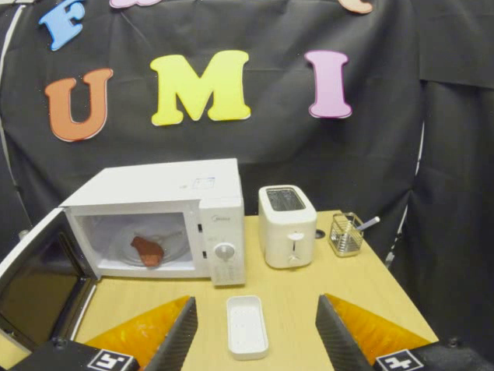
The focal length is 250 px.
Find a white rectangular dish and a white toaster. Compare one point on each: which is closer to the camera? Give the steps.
White rectangular dish: at (243, 308), depth ≈ 49.5 cm
White toaster: at (285, 206), depth ≈ 64.6 cm
Compare the depths: 49.5 < 64.6
Closer to the camera: white rectangular dish
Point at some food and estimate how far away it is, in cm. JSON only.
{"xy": [150, 251], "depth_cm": 60.6}
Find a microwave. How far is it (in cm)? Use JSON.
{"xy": [168, 204], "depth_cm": 47.8}
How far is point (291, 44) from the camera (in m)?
0.754
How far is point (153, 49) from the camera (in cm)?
71.6
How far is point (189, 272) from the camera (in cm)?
58.2
